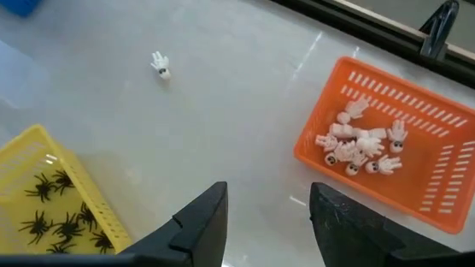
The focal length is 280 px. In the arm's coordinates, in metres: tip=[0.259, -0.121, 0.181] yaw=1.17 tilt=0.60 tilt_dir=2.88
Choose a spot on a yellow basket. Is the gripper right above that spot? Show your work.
Yellow basket: at (32, 157)
Going straight down, the gripper lands at: (276, 212)
Error right in the image ≈ -0.249 m
Error up in the image ≈ 0.054 m
Image right, in the arm's axes = (cos(yaw), sin(yaw)) = (cos(1.17), sin(1.17)) = (0.390, 0.921)
Image up, in the arm's axes = (-sin(yaw), cos(yaw)) = (-0.921, 0.390)
Move = error right × image right + error up × image up = -0.249 × (0.390, 0.921) + 0.054 × (-0.921, 0.390) = (-0.147, -0.208) m
Goal = tip + move = (0.259, -0.121) + (-0.147, -0.208) = (0.112, -0.329) m
Distance to move = √((-0.147)² + (-0.208)²) = 0.255 m
Lined up (within 0.02 m)? 0.255 ≥ 0.02, so no
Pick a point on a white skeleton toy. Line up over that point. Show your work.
White skeleton toy: at (161, 61)
Going straight down, the gripper lands at: (276, 212)
Error right in the image ≈ -0.132 m
Error up in the image ≈ 0.172 m
Image right, in the arm's axes = (cos(yaw), sin(yaw)) = (cos(1.17), sin(1.17)) = (0.390, 0.921)
Image up, in the arm's axes = (-sin(yaw), cos(yaw)) = (-0.921, 0.390)
Move = error right × image right + error up × image up = -0.132 × (0.390, 0.921) + 0.172 × (-0.921, 0.390) = (-0.210, -0.054) m
Goal = tip + move = (0.259, -0.121) + (-0.210, -0.054) = (0.049, -0.175) m
Distance to move = √((-0.210)² + (-0.054)²) = 0.217 m
Lined up before moving (within 0.02 m)? 0.217 ≥ 0.02, so no
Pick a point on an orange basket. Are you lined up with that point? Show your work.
Orange basket: at (428, 189)
Going straight down, the gripper lands at: (276, 212)
Error right in the image ≈ 0.154 m
Error up in the image ≈ 0.022 m
Image right, in the arm's axes = (cos(yaw), sin(yaw)) = (cos(1.17), sin(1.17)) = (0.390, 0.921)
Image up, in the arm's axes = (-sin(yaw), cos(yaw)) = (-0.921, 0.390)
Move = error right × image right + error up × image up = 0.154 × (0.390, 0.921) + 0.022 × (-0.921, 0.390) = (0.040, 0.150) m
Goal = tip + move = (0.259, -0.121) + (0.040, 0.150) = (0.299, 0.029) m
Distance to move = √(0.040² + 0.150²) = 0.155 m
Lined up (within 0.02 m)? 0.155 ≥ 0.02, so no
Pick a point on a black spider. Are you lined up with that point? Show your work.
Black spider: at (47, 186)
Going straight down, the gripper lands at: (276, 212)
Error right in the image ≈ -0.249 m
Error up in the image ≈ 0.027 m
Image right, in the arm's axes = (cos(yaw), sin(yaw)) = (cos(1.17), sin(1.17)) = (0.390, 0.921)
Image up, in the arm's axes = (-sin(yaw), cos(yaw)) = (-0.921, 0.390)
Move = error right × image right + error up × image up = -0.249 × (0.390, 0.921) + 0.027 × (-0.921, 0.390) = (-0.122, -0.219) m
Goal = tip + move = (0.259, -0.121) + (-0.122, -0.219) = (0.137, -0.340) m
Distance to move = √((-0.122)² + (-0.219)²) = 0.251 m
Lined up (within 0.02 m)? 0.251 ≥ 0.02, so no
